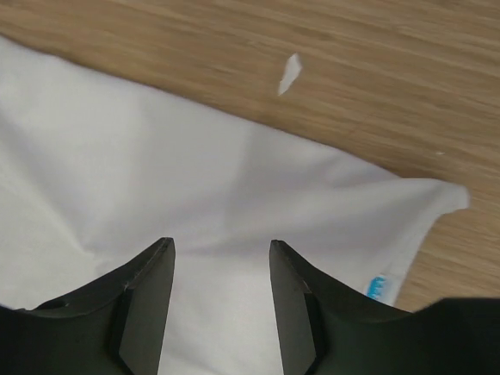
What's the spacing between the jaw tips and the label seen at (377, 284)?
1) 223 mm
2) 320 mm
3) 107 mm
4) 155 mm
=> 4
